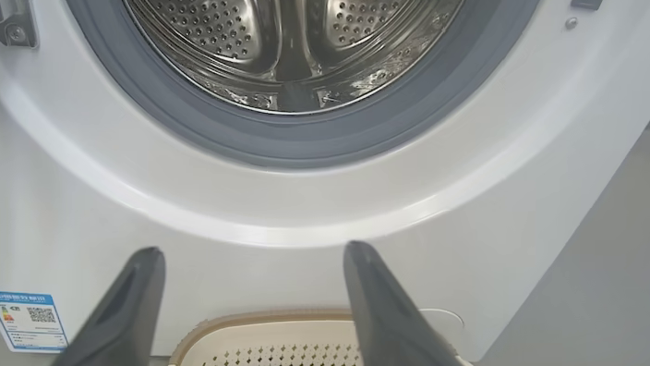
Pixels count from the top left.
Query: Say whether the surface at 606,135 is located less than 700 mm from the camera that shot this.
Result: yes
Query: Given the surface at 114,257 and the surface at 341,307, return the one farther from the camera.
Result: the surface at 341,307
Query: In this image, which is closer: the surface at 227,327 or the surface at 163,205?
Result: the surface at 163,205
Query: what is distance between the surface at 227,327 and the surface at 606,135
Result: about 378 mm
